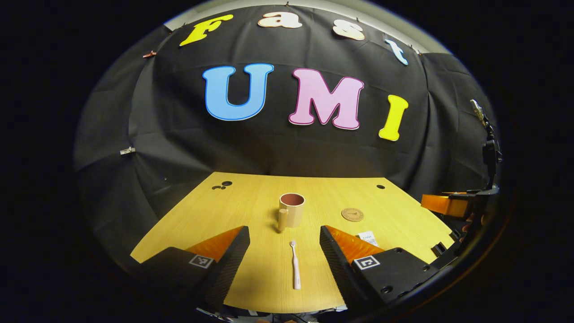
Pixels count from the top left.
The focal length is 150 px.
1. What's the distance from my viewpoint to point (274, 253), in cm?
29.2 centimetres
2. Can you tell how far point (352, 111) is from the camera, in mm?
576 millimetres
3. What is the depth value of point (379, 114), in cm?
58.3 centimetres
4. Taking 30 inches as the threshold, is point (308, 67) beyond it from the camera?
no
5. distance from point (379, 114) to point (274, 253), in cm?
80.0 centimetres
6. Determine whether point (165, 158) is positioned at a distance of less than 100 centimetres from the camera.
yes
